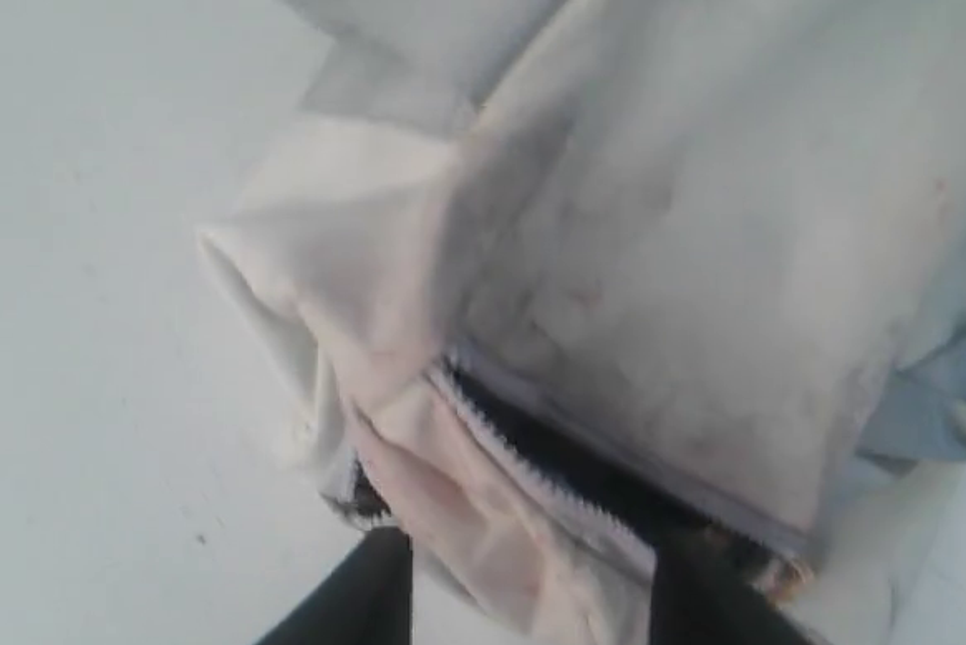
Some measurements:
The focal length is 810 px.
The side-to-side move that centers the gripper on the light grey strap near (955, 405) is twenty centimetres right.
For the fingertips to be even with the light grey strap near (955, 405), the arm must advance twenty-five centimetres.
